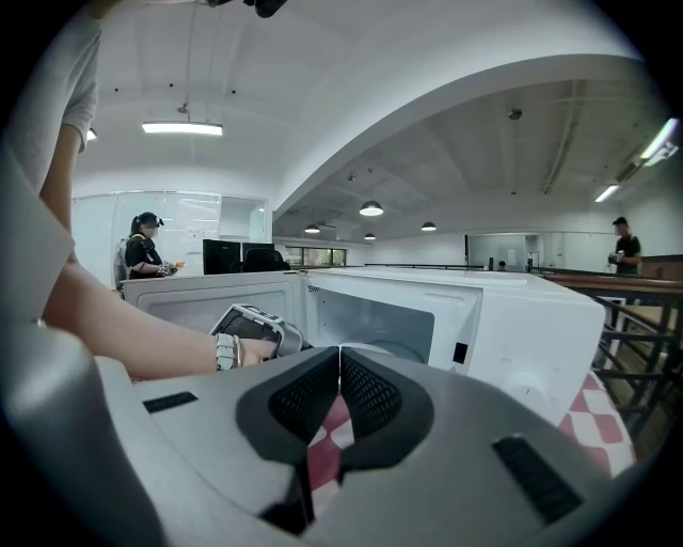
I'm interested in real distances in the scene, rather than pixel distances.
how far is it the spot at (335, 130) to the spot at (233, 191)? approximately 2.44 m
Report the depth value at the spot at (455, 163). approximately 3.00 m
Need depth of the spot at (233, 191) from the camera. approximately 2.65 m
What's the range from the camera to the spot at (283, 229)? approximately 5.40 m
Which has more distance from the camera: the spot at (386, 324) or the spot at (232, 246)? the spot at (232, 246)
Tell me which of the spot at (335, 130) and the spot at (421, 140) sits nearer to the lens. the spot at (335, 130)
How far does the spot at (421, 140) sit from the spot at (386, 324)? approximately 3.64 m
